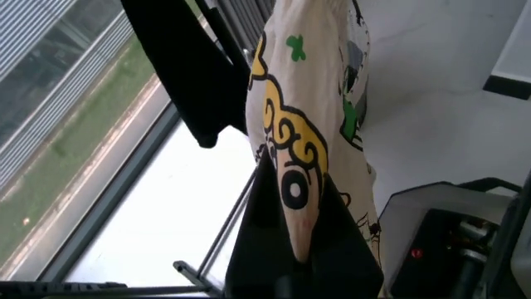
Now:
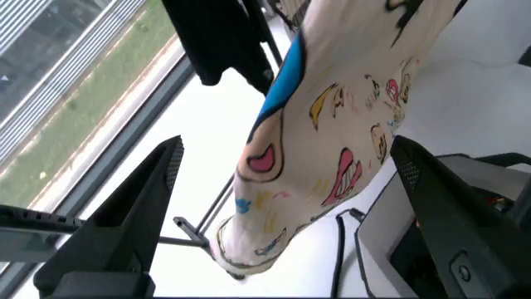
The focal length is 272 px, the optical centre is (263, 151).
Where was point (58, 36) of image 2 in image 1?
[40, 79]
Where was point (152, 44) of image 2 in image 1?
[136, 79]
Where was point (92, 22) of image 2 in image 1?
[75, 63]
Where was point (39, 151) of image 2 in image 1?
[22, 195]
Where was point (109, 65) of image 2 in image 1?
[93, 103]
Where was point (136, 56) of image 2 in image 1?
[121, 93]
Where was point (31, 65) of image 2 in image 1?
[13, 110]
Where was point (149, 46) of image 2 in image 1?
[134, 81]
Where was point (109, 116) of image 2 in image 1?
[95, 154]
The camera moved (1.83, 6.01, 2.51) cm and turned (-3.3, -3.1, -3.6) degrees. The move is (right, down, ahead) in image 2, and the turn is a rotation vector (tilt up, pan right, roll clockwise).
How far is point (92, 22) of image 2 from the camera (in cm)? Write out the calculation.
Same point in image 1: (75, 63)
Lens distortion: small
Without the rotation = (75, 63) rotated by (3.3, 3.1, 3.6) degrees = (98, 38)
Parallax in y = 38 − 22 = 16 px
Pixels from centre = 38 − 151 = -113 px
Depth = (focal length × move down − pixels from centre × move ahead) / parallax = (272 × 6.01 − (-113) × 2.51) / 16 = (1634.72 − (-283.63)) / 16 = 1918.35 / 16 = 119.9 cm
